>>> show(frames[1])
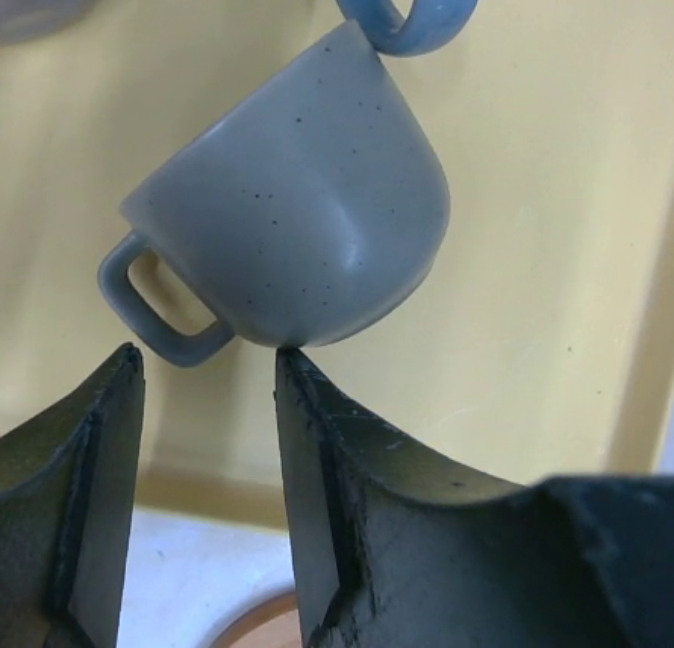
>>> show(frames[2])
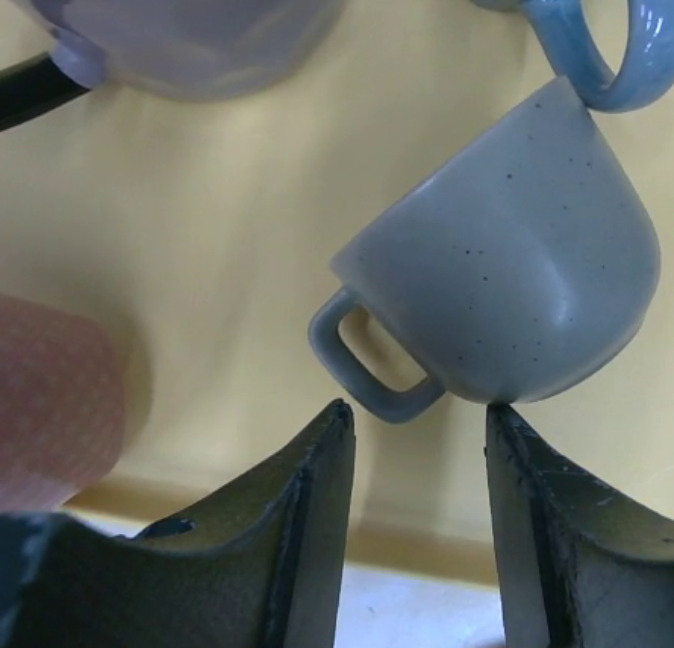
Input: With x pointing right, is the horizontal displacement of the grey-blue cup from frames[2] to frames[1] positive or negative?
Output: negative
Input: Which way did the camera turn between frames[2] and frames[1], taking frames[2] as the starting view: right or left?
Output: right
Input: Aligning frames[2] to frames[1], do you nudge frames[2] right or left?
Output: left
